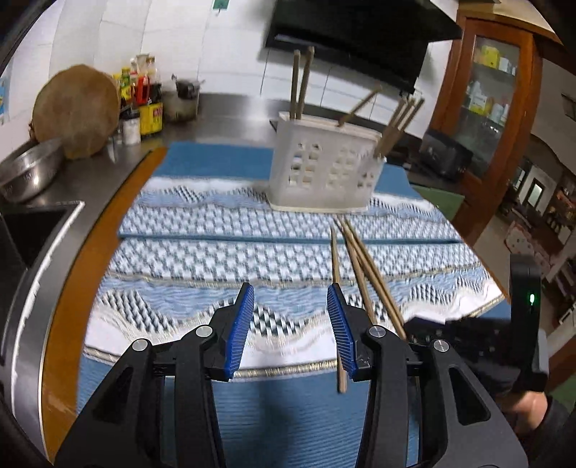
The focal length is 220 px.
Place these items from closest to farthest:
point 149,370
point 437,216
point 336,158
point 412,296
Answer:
point 149,370 < point 412,296 < point 336,158 < point 437,216

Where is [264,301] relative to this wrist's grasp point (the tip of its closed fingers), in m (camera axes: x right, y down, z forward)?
(-0.026, 0.036, 0.091)

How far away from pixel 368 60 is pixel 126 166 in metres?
1.185

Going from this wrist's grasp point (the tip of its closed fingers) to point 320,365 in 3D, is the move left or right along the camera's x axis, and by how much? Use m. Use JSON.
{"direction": "right", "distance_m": 0.027}

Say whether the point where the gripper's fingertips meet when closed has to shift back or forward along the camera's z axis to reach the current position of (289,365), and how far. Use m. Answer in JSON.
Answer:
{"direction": "forward", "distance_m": 0.043}

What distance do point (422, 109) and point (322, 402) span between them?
1.652 meters

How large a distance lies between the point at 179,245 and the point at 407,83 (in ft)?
4.615

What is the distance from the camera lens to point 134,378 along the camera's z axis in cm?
4.6

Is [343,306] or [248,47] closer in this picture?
[343,306]

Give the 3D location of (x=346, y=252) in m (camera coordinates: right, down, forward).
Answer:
(0.080, 0.027, 0.308)

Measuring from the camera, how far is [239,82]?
88.3 cm

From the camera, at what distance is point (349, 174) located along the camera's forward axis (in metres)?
0.339

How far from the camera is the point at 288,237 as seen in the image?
0.303 metres

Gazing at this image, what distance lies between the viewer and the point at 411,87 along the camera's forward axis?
38.27 inches

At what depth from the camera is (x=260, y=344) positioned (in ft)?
0.606

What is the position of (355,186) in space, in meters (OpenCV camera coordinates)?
(0.111, -0.079, 0.362)

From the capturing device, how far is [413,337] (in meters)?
0.196

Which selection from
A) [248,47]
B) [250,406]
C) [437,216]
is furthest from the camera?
[248,47]

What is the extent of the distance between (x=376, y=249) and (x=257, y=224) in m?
0.184

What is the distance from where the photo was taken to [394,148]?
39.06 inches

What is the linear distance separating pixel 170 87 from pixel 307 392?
0.973 metres

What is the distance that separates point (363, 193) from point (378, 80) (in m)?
1.078

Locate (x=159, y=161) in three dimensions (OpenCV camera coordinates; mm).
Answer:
(-304, -165, 431)

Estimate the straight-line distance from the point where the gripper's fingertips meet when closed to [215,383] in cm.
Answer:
11.1

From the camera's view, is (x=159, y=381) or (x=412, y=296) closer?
(x=159, y=381)

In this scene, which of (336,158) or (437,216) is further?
(437,216)

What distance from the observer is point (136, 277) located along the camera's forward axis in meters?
0.201
